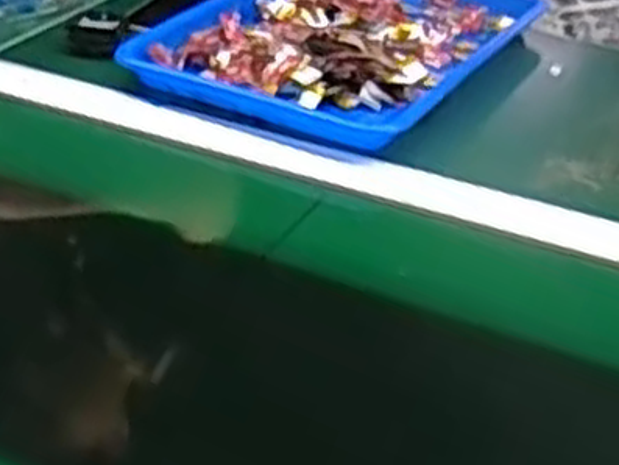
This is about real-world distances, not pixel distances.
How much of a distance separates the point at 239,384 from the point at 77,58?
1.964ft

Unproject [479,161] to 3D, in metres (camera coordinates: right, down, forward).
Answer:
(0.135, -0.057, 0.897)

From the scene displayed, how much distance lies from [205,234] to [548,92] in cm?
42.0

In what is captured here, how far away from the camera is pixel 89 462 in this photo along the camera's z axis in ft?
4.670

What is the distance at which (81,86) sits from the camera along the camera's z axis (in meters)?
0.845

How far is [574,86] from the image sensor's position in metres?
0.915

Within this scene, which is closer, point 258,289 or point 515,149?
point 515,149

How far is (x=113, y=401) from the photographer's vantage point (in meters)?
1.408

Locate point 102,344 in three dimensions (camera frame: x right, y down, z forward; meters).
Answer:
(-0.251, 0.134, 1.390)

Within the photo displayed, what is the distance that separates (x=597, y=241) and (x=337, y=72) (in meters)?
0.234

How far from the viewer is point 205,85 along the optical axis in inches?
32.51

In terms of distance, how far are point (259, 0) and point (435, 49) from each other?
157 mm

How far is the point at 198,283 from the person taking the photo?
4.440 ft

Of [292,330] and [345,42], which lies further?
[292,330]

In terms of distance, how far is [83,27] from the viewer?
899 mm

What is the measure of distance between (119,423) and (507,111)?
0.716 m

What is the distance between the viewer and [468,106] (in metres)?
0.927

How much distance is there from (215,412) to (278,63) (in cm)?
66.7

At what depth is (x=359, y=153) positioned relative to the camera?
2.553 feet

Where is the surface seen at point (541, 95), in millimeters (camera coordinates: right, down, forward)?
(191, -112, 921)

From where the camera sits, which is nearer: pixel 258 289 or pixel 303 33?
pixel 303 33
